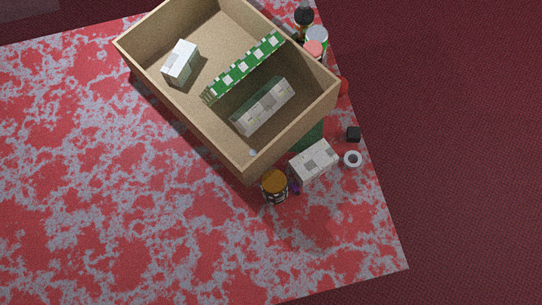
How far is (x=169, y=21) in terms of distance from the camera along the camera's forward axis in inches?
56.80

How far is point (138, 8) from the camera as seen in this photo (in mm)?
2644

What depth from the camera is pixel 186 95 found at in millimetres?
1441

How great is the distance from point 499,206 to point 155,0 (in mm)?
2294

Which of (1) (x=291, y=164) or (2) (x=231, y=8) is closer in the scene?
(1) (x=291, y=164)

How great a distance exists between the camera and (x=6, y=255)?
1285 millimetres

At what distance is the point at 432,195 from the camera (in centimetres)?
217.4

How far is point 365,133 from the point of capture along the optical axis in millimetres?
2303

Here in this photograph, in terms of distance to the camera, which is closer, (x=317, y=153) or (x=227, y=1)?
(x=317, y=153)

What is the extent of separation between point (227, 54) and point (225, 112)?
0.226m

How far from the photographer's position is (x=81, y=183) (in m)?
1.352

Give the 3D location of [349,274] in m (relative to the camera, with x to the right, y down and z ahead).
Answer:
(0.228, 0.351, 1.226)

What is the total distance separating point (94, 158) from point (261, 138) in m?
0.544

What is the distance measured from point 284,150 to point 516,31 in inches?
75.96

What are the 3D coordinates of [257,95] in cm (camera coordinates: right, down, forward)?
(-4.3, -17.9, 134.7)

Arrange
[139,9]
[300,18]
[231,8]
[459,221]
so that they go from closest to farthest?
[300,18] < [231,8] < [459,221] < [139,9]

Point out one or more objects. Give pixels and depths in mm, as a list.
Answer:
- block (353, 134): 1328 mm
- bottle (303, 20): 1381 mm
- box (313, 162): 1276 mm

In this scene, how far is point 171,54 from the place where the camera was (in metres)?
1.415
